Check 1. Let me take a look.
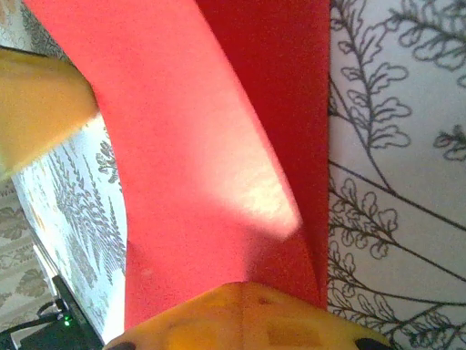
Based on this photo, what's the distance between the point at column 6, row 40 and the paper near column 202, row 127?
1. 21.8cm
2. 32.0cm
1
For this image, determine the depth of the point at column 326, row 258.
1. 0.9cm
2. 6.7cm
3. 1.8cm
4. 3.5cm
2
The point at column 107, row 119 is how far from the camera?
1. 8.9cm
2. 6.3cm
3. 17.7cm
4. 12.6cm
4
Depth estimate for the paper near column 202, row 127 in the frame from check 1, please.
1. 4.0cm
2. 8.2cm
2
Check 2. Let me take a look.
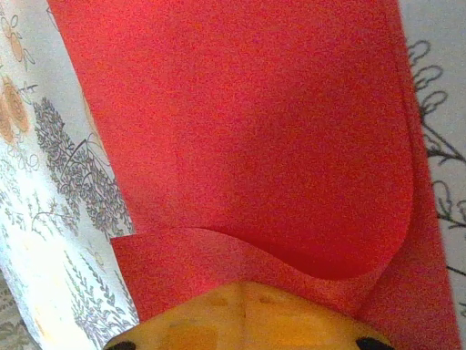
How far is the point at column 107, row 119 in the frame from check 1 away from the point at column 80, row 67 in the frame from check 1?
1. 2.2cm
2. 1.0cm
1
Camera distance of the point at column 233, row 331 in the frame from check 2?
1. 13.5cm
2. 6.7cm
2
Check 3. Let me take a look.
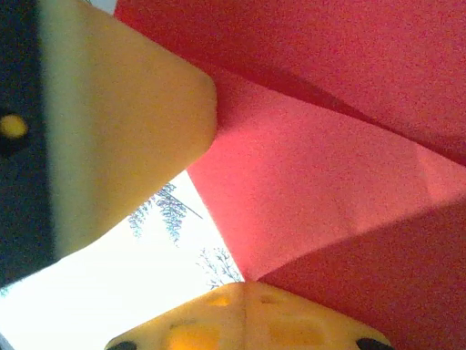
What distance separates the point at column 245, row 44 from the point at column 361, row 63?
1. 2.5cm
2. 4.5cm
1
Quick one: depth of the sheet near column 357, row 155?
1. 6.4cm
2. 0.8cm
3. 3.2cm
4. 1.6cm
1
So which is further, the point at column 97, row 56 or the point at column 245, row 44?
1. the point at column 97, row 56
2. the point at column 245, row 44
2
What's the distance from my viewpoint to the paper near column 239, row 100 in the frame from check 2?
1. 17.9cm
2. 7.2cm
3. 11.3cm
2
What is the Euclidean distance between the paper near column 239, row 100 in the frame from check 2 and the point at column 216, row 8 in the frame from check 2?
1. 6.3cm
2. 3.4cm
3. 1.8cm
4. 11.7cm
3
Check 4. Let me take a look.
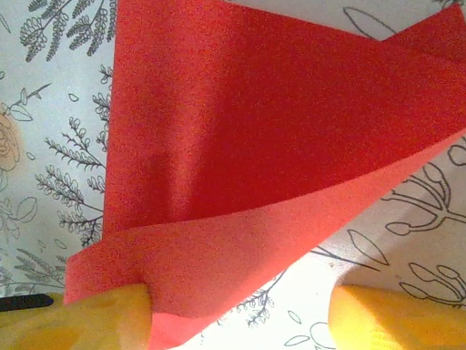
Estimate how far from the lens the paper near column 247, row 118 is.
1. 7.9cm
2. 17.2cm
1
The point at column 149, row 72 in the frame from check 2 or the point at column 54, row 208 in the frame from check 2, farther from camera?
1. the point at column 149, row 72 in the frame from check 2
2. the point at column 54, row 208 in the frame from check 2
2
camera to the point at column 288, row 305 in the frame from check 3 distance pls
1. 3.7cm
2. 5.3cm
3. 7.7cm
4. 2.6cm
3
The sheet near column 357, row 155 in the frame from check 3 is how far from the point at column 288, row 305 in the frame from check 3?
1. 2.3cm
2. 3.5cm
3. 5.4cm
2
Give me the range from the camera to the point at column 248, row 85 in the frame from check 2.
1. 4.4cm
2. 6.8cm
2
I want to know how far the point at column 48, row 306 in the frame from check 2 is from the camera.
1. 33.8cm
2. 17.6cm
1
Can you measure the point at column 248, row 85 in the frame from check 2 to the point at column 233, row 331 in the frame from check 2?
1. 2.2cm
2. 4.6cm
2
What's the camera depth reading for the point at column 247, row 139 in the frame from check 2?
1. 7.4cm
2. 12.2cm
1
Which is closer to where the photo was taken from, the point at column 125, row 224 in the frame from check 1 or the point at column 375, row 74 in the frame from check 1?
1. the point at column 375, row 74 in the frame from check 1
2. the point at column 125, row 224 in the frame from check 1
1
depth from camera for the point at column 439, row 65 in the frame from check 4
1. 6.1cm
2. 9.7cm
1
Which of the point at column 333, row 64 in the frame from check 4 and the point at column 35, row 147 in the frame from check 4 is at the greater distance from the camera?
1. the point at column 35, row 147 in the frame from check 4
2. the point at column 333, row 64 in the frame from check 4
1
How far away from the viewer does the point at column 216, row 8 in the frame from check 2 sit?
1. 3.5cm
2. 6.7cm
2
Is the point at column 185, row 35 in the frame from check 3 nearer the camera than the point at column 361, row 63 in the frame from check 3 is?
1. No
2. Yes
1
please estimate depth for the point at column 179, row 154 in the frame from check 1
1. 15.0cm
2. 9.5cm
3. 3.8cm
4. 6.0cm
2
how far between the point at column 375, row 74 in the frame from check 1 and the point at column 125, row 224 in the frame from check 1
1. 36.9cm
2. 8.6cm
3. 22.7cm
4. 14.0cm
4
